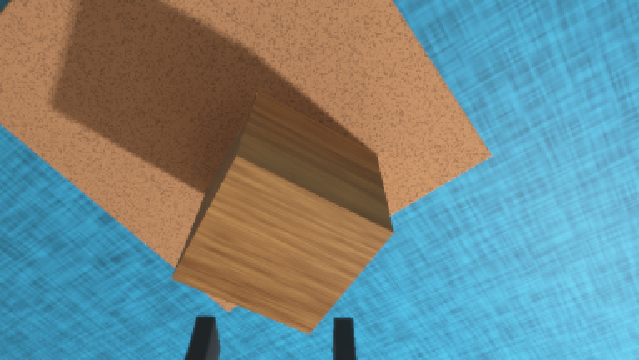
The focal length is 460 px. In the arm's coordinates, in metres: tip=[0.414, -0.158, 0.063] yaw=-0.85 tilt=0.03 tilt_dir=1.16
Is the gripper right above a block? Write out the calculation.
Block: at (287, 219)
Spot straight below the gripper: (285, 236)
Offset right in the picture ≈ 0.001 m
Offset up in the picture ≈ 0.007 m
Picture right, in the arm's axes = (cos(yaw), sin(yaw)) = (cos(-0.85), sin(-0.85)) = (0.660, -0.751)
Picture up, in the arm's axes = (-sin(yaw), cos(yaw)) = (0.751, 0.660)
Move = offset right × picture right + offset up × picture up = 0.001 × (0.660, -0.751) + 0.007 × (0.751, 0.660) = (0.006, 0.004) m
New position = tip + move = (0.414, -0.158) + (0.006, 0.004) = (0.420, -0.154) m
Distance to move = √(0.006² + 0.004²) = 0.007 m
Lined up (within 0.02 m)? 0.007 < 0.02, so yes
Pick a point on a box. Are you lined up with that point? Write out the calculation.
Box: at (193, 49)
Spot straight below the gripper: (285, 236)
Offset right in the picture ≈ -0.040 m
Offset up in the picture ≈ 0.050 m
Picture right, in the arm's axes = (cos(yaw), sin(yaw)) = (cos(-0.85), sin(-0.85)) = (0.660, -0.751)
Picture up, in the arm's axes = (-sin(yaw), cos(yaw)) = (0.751, 0.660)
Move = offset right × picture right + offset up × picture up = -0.040 × (0.660, -0.751) + 0.050 × (0.751, 0.660) = (0.011, 0.063) m
New position = tip + move = (0.414, -0.158) + (0.011, 0.063) = (0.425, -0.095) m
Distance to move = √(0.011² + 0.063²) = 0.064 m
Lined up (within 0.02 m)? 0.064 ≥ 0.02, so no
